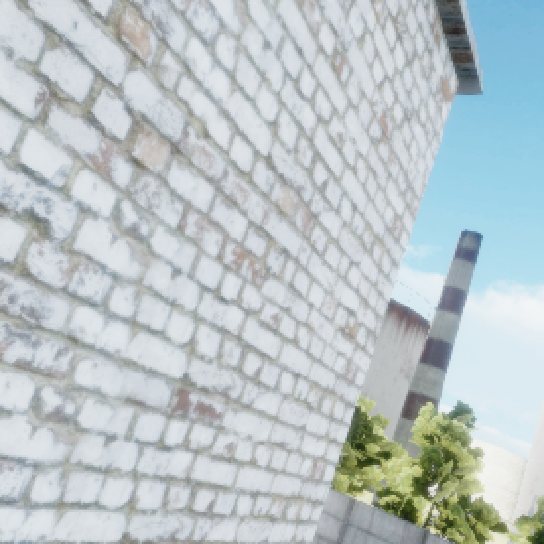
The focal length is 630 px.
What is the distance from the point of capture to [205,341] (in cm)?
520

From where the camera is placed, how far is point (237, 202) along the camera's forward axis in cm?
518

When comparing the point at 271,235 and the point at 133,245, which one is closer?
the point at 133,245

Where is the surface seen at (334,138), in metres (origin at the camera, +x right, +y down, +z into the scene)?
(0.59, -1.36, 6.47)

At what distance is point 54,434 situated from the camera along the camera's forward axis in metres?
3.90

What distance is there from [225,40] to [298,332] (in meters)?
3.18

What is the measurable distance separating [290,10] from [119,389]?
339 cm

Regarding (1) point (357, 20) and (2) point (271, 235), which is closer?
(2) point (271, 235)

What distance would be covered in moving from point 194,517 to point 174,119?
3483mm

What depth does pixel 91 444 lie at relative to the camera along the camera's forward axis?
13.9 ft

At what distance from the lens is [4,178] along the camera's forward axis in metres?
3.19

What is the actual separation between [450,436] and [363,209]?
2264cm

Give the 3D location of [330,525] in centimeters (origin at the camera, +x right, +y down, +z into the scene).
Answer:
(208, 980, 2528)

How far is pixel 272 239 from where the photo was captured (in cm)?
581

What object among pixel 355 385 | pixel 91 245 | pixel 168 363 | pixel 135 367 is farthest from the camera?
pixel 355 385

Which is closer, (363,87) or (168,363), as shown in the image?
(168,363)

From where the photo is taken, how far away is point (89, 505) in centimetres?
434

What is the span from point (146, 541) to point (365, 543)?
70.7 ft

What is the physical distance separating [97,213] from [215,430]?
258 centimetres

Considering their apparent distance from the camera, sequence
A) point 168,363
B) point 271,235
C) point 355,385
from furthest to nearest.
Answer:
point 355,385 > point 271,235 > point 168,363

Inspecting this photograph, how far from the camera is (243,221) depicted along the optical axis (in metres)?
5.32

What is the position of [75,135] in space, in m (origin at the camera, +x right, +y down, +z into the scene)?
(-1.16, -0.80, 3.55)
